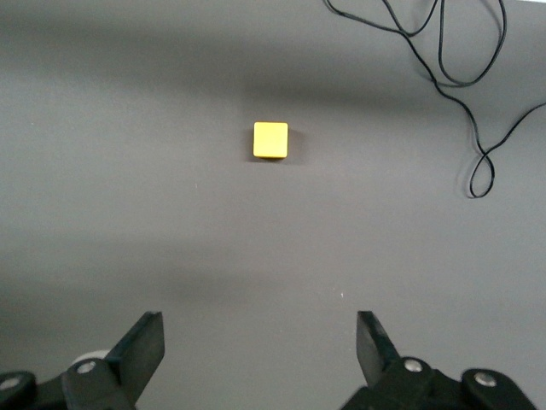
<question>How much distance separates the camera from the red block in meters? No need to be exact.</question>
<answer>This photo doesn't show any red block.</answer>
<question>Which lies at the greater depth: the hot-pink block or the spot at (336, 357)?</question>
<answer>The camera can't see the hot-pink block from here.</answer>
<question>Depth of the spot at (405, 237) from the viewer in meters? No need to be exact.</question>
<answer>0.55 m.</answer>
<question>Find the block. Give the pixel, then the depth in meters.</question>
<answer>(270, 140), 0.50 m</answer>
